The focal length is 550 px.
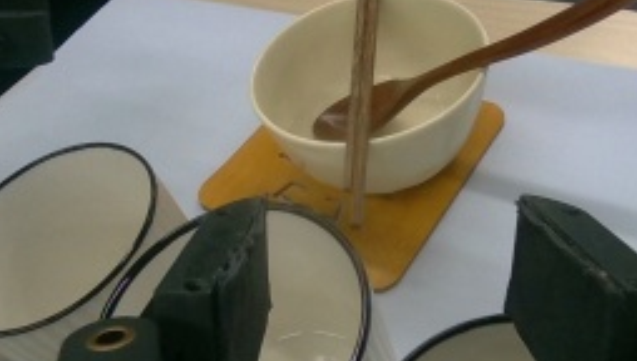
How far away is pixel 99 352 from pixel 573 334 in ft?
0.211

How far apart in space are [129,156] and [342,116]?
5.00 inches

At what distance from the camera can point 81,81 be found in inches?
18.06

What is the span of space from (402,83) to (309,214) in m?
0.130

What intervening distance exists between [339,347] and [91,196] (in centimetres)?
13.0

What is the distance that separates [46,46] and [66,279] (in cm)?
10.8

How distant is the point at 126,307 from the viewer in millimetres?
179

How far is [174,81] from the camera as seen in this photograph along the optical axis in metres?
0.426

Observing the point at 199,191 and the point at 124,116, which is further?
the point at 124,116

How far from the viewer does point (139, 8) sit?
20.42 inches

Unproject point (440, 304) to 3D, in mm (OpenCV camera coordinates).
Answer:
(57, 58, 252)

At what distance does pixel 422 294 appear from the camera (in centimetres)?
25.7

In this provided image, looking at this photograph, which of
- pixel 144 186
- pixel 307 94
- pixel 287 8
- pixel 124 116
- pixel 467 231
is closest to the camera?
pixel 144 186

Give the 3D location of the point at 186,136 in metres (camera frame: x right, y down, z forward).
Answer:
(-0.090, -0.030, 0.378)

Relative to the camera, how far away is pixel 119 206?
0.254 meters

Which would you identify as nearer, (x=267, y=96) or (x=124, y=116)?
(x=267, y=96)

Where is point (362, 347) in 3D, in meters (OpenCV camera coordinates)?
(0.012, 0.045, 0.145)

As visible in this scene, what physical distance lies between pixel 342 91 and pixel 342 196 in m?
0.069

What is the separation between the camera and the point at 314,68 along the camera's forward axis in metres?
0.324

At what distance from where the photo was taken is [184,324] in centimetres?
7.0

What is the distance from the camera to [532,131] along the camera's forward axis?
30.6 centimetres

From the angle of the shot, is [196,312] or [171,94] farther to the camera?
[171,94]

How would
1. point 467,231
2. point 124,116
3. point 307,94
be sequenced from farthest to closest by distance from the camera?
point 124,116, point 307,94, point 467,231
